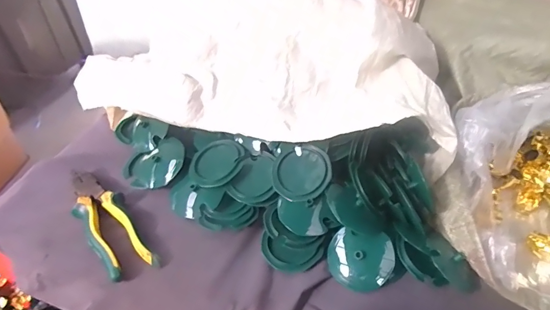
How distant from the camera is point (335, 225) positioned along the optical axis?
1.439 ft

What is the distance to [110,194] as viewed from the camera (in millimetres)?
492

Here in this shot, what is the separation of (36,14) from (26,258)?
129.4cm

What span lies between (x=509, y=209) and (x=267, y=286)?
0.349 metres

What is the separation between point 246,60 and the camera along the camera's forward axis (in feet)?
1.641

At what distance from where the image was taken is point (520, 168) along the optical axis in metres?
0.520

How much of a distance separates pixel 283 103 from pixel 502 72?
0.384 m

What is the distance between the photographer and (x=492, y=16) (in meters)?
0.598

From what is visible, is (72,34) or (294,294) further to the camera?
(72,34)

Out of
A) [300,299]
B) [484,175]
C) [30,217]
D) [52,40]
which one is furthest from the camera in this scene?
[52,40]

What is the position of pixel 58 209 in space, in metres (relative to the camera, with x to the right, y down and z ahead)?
(-0.280, 0.073, 0.497)

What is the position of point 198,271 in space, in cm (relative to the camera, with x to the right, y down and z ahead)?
(-8.7, 13.4, 42.4)

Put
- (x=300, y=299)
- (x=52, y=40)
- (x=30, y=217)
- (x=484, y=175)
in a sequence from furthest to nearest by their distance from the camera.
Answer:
(x=52, y=40) → (x=30, y=217) → (x=484, y=175) → (x=300, y=299)

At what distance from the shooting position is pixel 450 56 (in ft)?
1.963

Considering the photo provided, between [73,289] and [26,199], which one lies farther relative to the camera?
[26,199]

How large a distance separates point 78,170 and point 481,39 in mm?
652

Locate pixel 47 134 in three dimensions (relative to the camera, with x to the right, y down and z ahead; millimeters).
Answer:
(-860, -75, 1470)

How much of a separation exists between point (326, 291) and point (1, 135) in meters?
1.085

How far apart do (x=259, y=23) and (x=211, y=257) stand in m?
0.325

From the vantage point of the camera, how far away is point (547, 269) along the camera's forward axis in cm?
41.0

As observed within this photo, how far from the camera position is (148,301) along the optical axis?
1.380ft

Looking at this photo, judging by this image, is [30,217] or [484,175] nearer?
[484,175]

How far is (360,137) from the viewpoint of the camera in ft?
1.491
